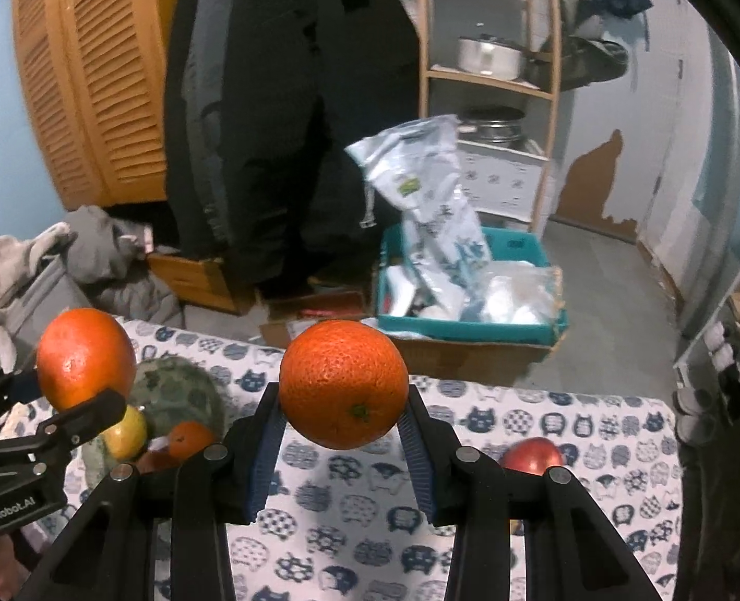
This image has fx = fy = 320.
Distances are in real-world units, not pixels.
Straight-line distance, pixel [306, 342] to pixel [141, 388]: four hundred fifty-eight millimetres.
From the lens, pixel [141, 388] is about three hundred ninety-five millimetres away.
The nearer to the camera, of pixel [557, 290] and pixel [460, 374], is pixel [557, 290].
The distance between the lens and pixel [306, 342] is one hundred three millimetres.
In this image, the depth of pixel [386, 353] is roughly one hundred two millimetres.
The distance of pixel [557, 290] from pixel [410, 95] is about four hundred eighty-four millimetres.
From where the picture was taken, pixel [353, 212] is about five hundred ninety-three millimetres away.
